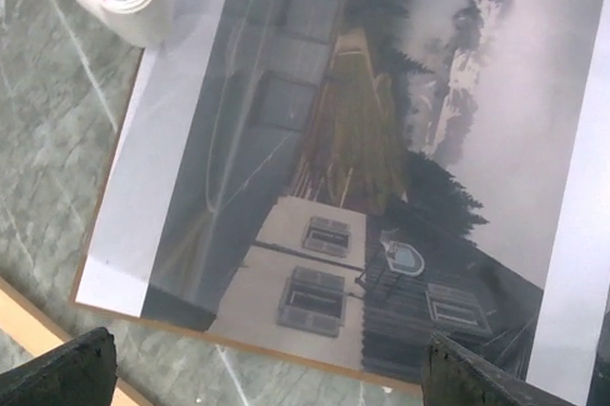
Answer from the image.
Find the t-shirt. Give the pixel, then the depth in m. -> This photo doesn't show any t-shirt.
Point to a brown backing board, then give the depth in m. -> (248, 344), 0.306 m
